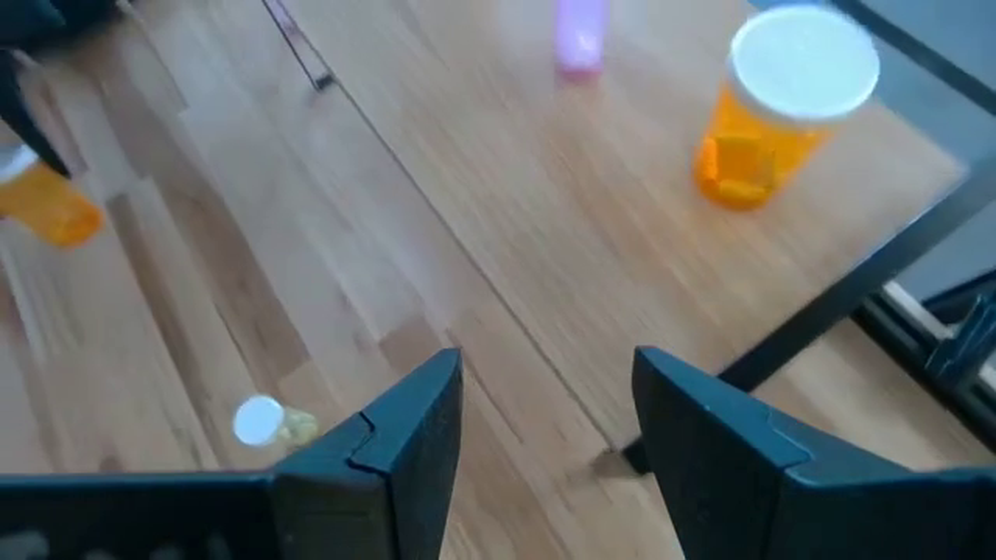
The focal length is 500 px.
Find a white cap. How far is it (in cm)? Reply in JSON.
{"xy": [803, 56], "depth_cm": 16.2}
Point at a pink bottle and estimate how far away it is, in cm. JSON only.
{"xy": [582, 44], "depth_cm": 23.2}
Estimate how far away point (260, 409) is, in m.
0.289
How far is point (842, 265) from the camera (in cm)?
20.5
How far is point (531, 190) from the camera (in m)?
0.228
